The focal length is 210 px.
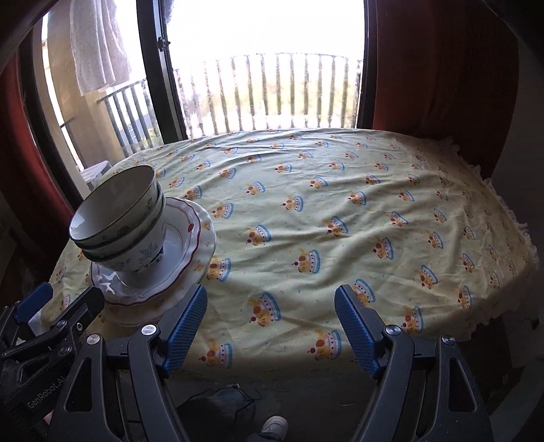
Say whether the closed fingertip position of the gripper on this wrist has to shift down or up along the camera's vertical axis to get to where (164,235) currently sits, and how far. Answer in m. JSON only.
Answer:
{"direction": "up", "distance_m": 0.033}

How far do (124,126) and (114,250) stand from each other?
2.597 m

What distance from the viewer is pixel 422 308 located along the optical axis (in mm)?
202

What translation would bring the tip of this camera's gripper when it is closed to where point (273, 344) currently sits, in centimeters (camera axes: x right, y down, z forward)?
(0.2, 8.0, 6.7)

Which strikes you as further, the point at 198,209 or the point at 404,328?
the point at 198,209

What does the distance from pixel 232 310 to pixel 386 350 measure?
19.0 cm

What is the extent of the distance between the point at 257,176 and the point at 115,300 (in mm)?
326

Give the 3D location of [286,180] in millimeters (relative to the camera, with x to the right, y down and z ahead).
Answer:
(31, -99, 386)

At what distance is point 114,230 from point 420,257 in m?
0.380

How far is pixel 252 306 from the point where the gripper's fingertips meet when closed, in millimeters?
112

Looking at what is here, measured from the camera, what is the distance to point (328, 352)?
0.613 ft

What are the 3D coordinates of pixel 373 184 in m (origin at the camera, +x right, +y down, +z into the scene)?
(0.202, -0.094, 0.367)

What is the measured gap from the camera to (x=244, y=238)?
296 millimetres

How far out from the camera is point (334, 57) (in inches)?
23.29

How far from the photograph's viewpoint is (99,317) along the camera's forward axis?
0.683 feet

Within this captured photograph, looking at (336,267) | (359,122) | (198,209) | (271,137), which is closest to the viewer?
(336,267)

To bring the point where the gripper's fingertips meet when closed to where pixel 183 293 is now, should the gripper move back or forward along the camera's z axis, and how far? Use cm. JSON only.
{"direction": "forward", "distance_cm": 6.8}

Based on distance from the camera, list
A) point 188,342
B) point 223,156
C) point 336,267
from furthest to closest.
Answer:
point 223,156, point 336,267, point 188,342

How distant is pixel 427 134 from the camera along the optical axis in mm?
527

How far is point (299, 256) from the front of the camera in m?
0.272

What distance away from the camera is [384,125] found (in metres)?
0.578

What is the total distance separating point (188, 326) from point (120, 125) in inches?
109.33

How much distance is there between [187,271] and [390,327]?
19.9cm

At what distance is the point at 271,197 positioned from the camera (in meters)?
0.355

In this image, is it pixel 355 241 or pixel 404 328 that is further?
pixel 355 241

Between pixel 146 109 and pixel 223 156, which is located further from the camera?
pixel 146 109

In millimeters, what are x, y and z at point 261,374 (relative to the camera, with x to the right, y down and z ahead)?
(-9, 150, 185)
